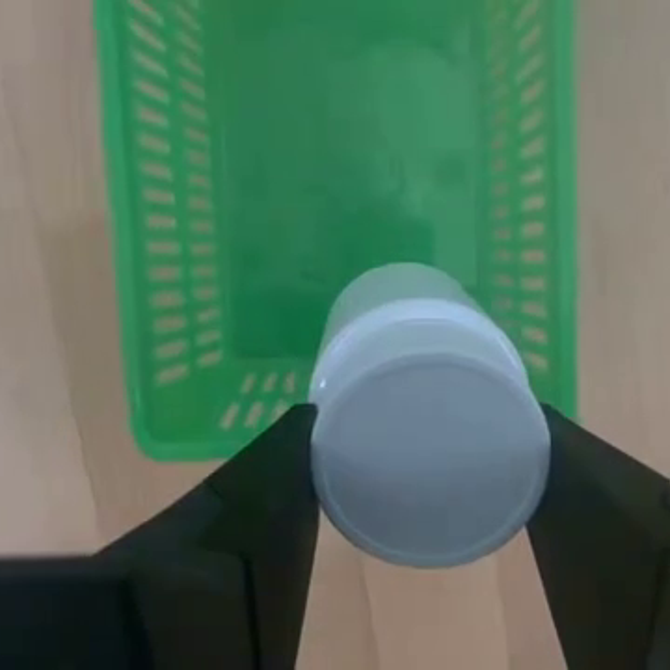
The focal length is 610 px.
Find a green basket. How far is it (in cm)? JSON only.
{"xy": [343, 136], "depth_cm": 20.4}
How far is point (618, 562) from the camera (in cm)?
6.8
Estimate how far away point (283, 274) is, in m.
0.211
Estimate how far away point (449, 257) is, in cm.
20.6
